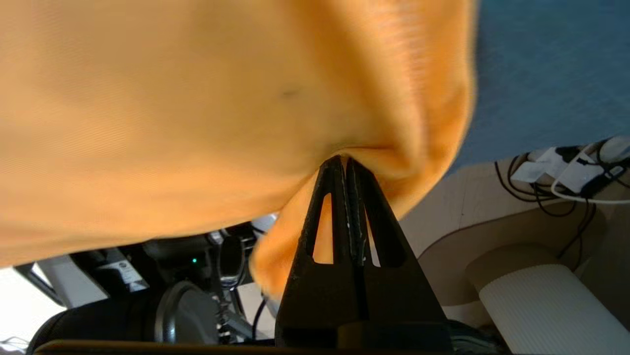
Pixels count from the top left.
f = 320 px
In terms of distance to the camera, which is greater: pixel (x=469, y=291) or pixel (x=457, y=208)? Tell me briefly.
Between pixel (x=457, y=208) and pixel (x=469, y=291), the one that lies farther from the camera is pixel (x=469, y=291).

If I'm looking through this camera, how far away is pixel (x=463, y=288)? Tell me briefly.
Pixel (x=463, y=288) lies at roughly 119 centimetres from the camera.

At what distance from the camera does pixel (x=443, y=199) appear? Tell me briefly.
The z-distance from the camera to pixel (x=443, y=199) is 95 centimetres.

Pixel (x=560, y=242) vs pixel (x=89, y=320): is the first one nearer the camera? Answer yes or no.
no

